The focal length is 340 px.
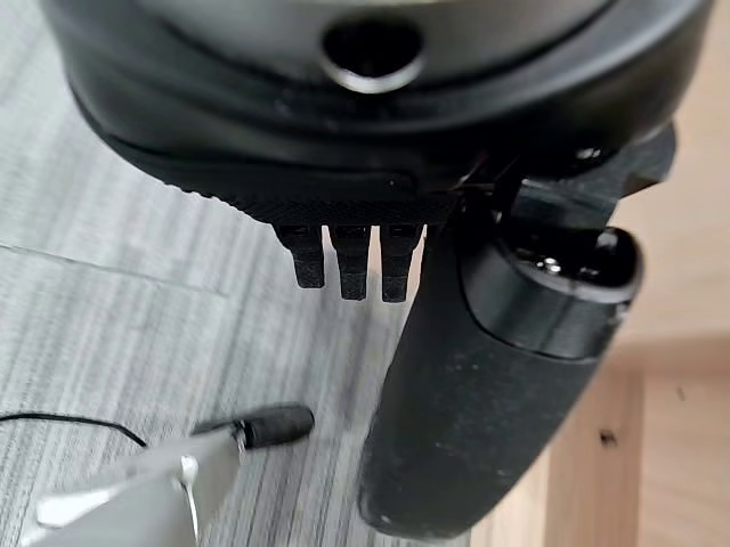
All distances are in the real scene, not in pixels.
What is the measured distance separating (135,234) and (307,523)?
1.669 ft

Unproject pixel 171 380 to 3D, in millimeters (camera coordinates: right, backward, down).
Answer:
(-305, -503, 137)

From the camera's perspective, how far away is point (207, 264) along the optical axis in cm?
54.1

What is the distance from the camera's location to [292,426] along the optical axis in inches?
20.68

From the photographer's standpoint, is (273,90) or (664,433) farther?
(664,433)

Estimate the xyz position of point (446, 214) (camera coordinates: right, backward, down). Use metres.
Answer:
(0.014, -0.073, -0.015)

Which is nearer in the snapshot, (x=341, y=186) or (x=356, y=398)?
(x=341, y=186)

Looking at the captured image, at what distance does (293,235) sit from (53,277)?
0.554 meters

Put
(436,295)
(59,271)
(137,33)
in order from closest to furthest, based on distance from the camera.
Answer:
(137,33) < (436,295) < (59,271)

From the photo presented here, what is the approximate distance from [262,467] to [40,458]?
0.911ft

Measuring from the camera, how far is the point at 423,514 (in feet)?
0.264

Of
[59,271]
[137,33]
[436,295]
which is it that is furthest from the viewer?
[59,271]

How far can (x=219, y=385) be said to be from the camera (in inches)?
20.58

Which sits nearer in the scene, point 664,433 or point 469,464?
point 469,464

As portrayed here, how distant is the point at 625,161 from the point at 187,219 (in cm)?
60.1

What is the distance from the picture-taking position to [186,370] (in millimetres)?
512

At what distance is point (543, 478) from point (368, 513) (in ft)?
1.884

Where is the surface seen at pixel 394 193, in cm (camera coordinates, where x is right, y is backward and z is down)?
(0.2, -6.2, -1.6)

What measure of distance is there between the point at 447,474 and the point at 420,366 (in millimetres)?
25

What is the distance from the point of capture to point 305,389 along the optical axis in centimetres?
56.2

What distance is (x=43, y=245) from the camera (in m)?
0.478

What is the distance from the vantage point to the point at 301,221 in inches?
3.52

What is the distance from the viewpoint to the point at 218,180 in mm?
60
